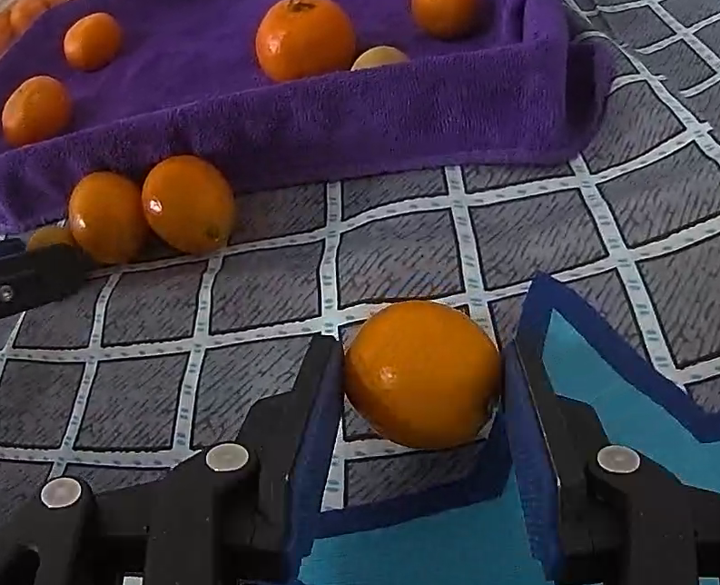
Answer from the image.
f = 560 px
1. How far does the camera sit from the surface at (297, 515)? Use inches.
about 3.0 in
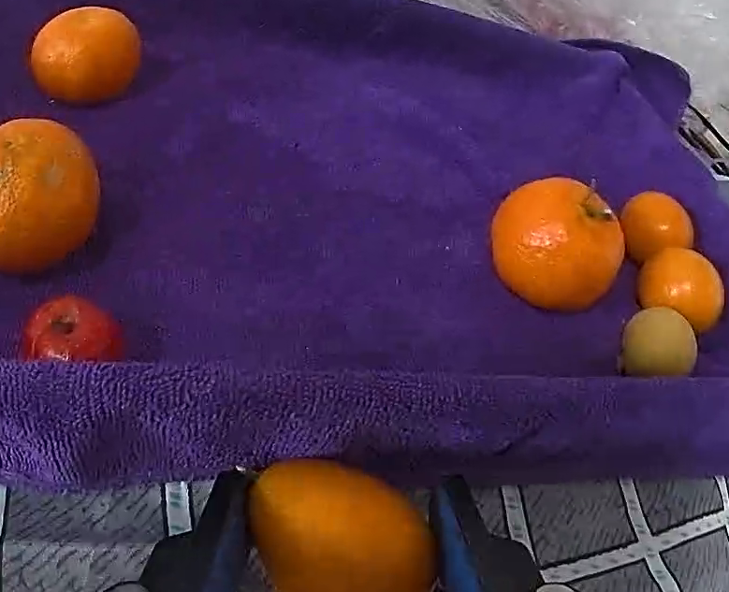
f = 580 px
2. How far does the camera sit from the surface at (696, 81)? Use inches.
about 14.7 in
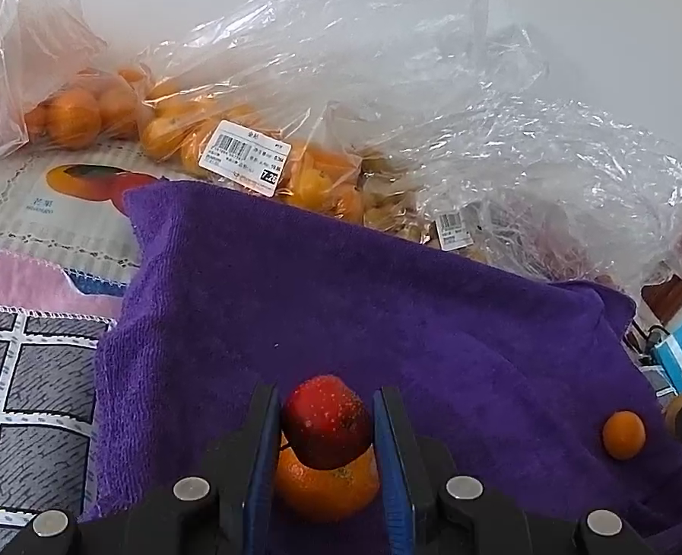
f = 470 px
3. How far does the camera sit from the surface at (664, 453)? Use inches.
about 9.8 in
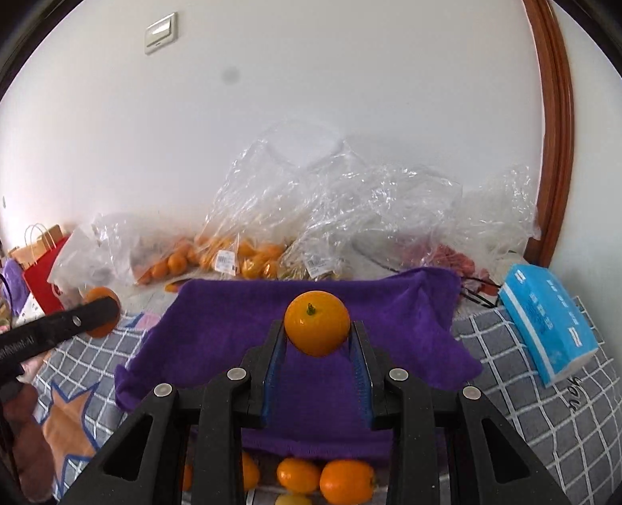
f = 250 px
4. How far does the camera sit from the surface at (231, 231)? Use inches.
about 15.9 in
